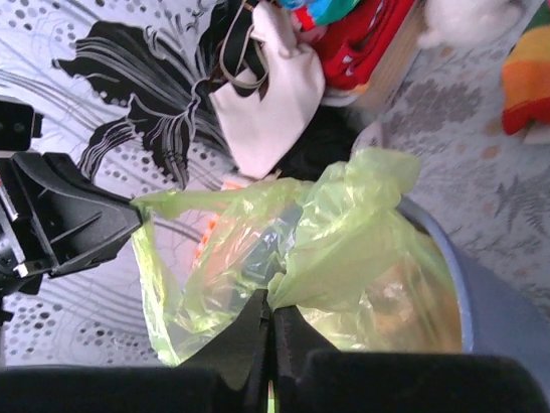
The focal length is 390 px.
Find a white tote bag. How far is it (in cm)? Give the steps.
Position in the image: (262, 120)
Opposite edges: (233, 156), (292, 28)
Span in the image = sqrt((292 - 233)^2 + (156 - 28)^2) = 141 px
Actual span: about 28.1 cm
Depth = focal length * actual span / span in the image = 390 * 28.1 / 141 = 77.7 cm
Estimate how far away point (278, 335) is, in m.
0.10
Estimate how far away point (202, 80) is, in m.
0.83
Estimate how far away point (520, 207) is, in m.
0.47
